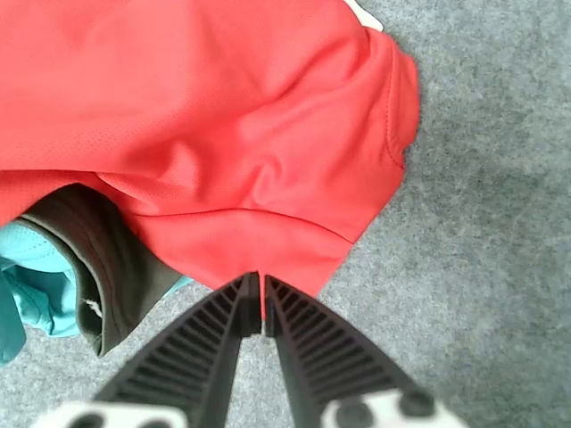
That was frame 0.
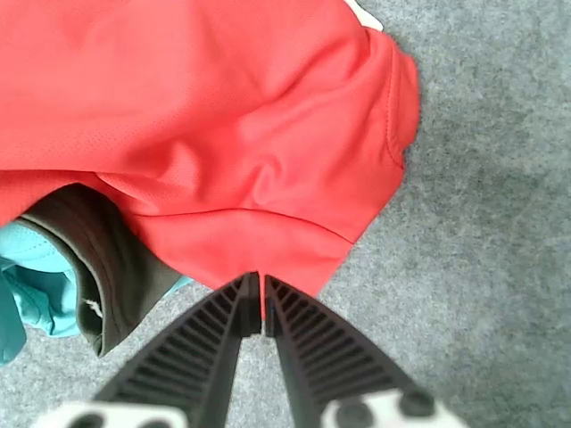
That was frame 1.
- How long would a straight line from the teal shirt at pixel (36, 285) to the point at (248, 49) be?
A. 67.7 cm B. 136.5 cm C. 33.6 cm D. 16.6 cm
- D
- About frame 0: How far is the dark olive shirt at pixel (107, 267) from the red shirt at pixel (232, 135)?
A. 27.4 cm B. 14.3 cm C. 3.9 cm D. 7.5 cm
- D
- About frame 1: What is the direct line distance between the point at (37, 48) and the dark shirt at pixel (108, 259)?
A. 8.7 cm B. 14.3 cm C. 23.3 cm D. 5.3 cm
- A
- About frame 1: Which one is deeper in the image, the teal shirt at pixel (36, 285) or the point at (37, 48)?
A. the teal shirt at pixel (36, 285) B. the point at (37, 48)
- A
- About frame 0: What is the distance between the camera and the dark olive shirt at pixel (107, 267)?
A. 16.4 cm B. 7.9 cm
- A
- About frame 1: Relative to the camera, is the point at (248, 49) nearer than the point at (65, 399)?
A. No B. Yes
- B
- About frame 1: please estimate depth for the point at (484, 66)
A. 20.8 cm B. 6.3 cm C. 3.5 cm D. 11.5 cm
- A
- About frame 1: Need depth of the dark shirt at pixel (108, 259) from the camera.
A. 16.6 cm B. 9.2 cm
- A
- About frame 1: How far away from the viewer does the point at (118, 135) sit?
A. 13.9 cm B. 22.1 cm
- A
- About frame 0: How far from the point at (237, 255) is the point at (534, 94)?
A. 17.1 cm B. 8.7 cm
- A
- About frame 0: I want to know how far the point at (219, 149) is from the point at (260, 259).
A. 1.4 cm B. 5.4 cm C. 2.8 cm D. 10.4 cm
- B
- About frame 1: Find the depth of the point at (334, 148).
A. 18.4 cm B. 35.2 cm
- A
